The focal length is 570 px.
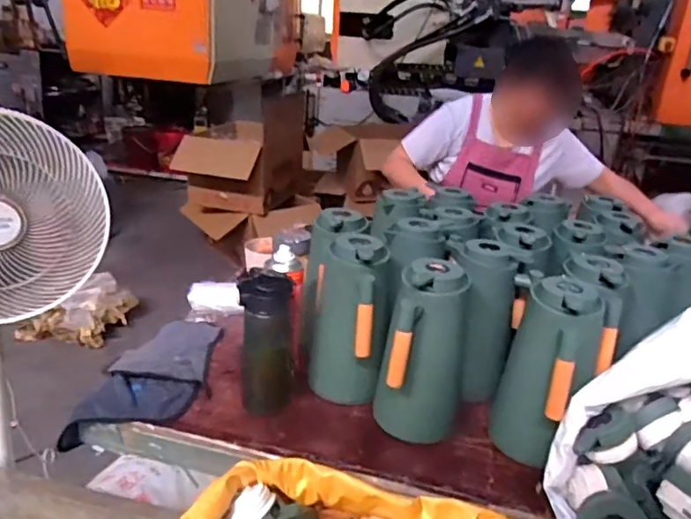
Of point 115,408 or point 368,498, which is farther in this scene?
point 115,408

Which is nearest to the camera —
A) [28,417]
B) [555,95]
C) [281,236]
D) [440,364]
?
[440,364]

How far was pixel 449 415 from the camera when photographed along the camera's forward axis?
2.851ft

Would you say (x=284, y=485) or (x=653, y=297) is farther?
(x=653, y=297)

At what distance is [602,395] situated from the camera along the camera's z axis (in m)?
0.734

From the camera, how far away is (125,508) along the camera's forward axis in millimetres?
888

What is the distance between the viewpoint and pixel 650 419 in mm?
721

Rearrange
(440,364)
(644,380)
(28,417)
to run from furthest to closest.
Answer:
1. (28,417)
2. (440,364)
3. (644,380)

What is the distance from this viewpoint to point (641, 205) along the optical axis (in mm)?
1823

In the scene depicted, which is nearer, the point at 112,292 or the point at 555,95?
the point at 555,95

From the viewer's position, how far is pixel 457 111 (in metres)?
1.809

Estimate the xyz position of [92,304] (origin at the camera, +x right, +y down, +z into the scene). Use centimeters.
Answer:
(-104.0, 18.7, 233.8)

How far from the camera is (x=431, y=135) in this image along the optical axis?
6.146 ft

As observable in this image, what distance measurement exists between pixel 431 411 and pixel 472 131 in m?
1.195

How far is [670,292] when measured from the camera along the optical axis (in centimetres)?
97.9

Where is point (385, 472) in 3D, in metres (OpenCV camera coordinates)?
(0.054, 0.289, 0.772)

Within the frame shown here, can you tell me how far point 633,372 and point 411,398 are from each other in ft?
0.979

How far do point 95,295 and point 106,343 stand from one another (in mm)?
209

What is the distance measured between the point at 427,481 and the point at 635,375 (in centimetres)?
30.6

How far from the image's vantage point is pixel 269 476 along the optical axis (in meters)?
0.747

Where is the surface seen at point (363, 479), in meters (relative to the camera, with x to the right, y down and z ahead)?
(0.024, 0.293, 0.756)

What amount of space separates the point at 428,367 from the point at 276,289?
245 mm

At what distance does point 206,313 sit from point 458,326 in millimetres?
554
